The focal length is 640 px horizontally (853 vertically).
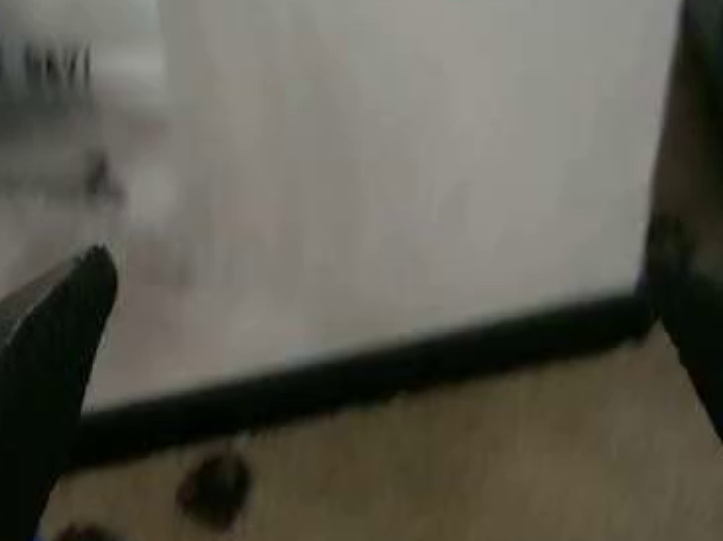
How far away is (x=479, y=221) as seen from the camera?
0.535 metres

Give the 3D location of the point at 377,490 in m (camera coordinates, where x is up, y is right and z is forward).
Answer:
(-0.141, 0.012, 0.552)

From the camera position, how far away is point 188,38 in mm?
431

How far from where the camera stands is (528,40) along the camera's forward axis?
18.77 inches

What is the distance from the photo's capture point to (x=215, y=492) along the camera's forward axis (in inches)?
21.94

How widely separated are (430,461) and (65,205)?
33.6cm

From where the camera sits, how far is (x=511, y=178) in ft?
1.716

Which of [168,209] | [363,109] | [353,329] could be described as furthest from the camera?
[353,329]

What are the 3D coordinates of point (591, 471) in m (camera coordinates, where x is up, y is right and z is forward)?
(-0.125, 0.190, 0.548)

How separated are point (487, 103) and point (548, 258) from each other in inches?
5.14

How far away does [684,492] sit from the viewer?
0.529 m

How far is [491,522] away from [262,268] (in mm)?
240

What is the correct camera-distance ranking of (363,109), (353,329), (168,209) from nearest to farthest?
(168,209), (363,109), (353,329)

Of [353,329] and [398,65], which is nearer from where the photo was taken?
[398,65]

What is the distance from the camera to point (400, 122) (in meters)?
0.486

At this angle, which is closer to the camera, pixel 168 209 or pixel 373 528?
pixel 168 209

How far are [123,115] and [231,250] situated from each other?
142 mm

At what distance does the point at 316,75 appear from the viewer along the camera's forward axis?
46.0cm

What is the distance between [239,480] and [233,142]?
0.761 feet

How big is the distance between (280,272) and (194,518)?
0.179 metres

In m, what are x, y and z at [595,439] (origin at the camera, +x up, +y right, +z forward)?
(-0.108, 0.199, 0.565)

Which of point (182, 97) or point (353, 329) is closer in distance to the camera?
point (182, 97)

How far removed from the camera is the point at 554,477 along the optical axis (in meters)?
0.547
